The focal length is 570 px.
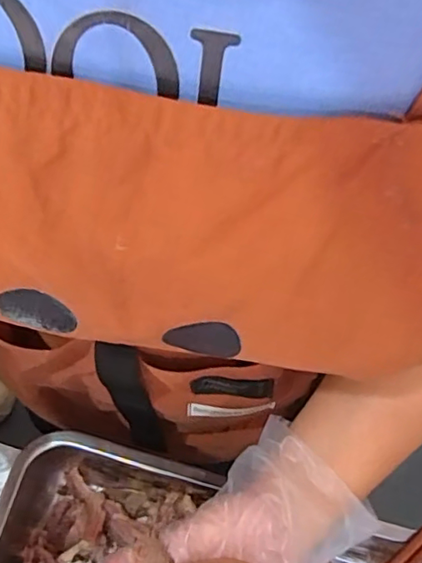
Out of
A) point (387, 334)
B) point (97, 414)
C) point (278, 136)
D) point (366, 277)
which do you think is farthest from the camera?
point (97, 414)

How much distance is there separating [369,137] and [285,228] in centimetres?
3.5

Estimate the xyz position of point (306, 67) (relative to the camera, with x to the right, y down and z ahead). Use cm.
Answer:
(2.6, -5.7, 17.2)

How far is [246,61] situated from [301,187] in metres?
0.038

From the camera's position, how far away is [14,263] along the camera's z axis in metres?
0.202

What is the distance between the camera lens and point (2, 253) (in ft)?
0.654

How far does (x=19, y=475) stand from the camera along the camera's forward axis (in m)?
0.398

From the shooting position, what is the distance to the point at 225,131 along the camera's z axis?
0.175 m

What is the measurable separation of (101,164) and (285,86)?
59 mm

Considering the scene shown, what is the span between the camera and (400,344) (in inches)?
9.05

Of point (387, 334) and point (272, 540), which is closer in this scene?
point (387, 334)

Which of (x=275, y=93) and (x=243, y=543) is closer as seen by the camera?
(x=275, y=93)

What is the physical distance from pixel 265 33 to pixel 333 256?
0.228 ft

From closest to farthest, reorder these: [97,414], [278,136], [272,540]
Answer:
1. [278,136]
2. [272,540]
3. [97,414]

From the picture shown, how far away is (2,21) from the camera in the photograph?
17.3 centimetres

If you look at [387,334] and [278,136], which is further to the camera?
[387,334]

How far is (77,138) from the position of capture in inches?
7.06

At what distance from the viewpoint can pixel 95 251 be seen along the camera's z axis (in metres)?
0.202

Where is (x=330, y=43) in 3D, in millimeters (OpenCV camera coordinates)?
(31, -61, 168)

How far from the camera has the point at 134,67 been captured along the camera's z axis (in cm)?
17.6

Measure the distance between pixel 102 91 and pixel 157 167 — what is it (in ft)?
0.086

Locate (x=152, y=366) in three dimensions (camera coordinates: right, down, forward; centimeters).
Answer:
(-3.9, 5.7, 36.2)

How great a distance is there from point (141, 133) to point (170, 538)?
27.1 centimetres
